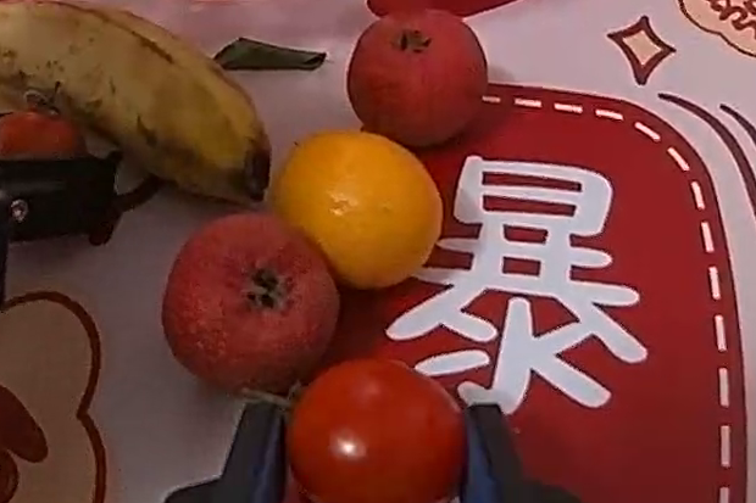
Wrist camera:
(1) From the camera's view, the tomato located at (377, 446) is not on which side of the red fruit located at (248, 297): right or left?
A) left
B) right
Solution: A
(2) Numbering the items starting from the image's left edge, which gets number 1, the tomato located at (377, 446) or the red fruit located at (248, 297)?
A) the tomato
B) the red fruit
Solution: B
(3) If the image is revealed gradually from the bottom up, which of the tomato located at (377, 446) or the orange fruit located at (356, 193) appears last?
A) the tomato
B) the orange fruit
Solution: B
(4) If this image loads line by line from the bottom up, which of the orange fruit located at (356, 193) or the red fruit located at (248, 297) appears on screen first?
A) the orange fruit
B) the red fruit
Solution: B
